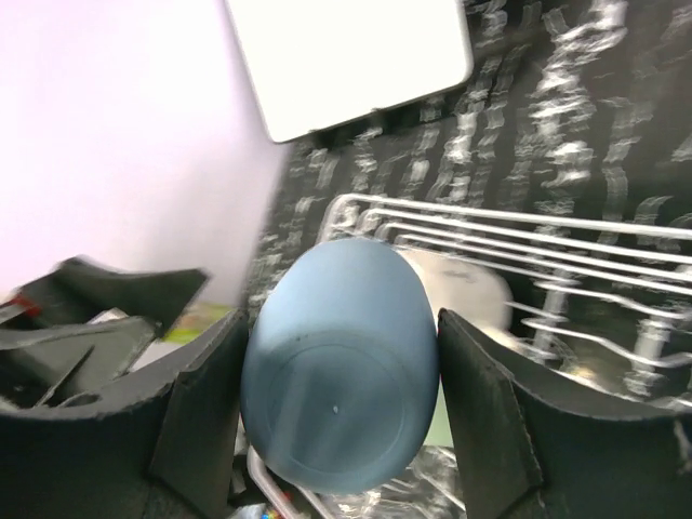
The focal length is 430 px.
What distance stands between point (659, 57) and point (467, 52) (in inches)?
7.07

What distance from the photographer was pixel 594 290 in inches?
13.72

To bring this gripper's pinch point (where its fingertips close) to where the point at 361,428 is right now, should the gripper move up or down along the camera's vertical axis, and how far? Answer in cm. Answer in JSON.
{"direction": "down", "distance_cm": 2.3}

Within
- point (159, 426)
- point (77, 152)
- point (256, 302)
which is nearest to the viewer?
point (159, 426)

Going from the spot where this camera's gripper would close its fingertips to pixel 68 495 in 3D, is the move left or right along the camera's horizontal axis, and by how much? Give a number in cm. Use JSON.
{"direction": "left", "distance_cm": 3.5}

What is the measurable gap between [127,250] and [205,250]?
131 mm

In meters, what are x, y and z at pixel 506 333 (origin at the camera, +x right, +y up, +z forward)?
(0.131, -0.058, 0.353)

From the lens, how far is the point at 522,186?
1.385ft

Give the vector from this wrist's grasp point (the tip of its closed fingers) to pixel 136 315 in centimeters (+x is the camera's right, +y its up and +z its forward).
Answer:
(-16.6, -2.1, 18.2)

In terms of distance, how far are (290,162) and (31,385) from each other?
610 mm

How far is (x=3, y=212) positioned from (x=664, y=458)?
0.755m

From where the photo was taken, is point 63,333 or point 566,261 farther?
point 566,261

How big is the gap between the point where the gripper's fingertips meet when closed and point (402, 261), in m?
0.029

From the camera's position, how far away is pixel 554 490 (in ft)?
0.208

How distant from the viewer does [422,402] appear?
109 mm

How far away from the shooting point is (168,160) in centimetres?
70.5

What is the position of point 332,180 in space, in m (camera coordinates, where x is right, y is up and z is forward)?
(-0.028, 0.133, 0.673)

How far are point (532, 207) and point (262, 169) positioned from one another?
54.1 cm

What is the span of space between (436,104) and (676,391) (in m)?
0.403

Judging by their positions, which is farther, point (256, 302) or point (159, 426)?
point (256, 302)

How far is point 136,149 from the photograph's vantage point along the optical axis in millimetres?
672

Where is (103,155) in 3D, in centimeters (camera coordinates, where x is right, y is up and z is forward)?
(-38.0, 16.8, 64.6)

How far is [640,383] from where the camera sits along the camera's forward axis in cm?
30.9

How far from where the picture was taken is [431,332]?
4.95 inches

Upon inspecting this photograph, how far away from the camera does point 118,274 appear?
328 mm

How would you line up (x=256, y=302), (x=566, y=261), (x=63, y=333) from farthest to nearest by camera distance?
(x=256, y=302), (x=566, y=261), (x=63, y=333)

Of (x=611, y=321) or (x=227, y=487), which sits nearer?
(x=227, y=487)
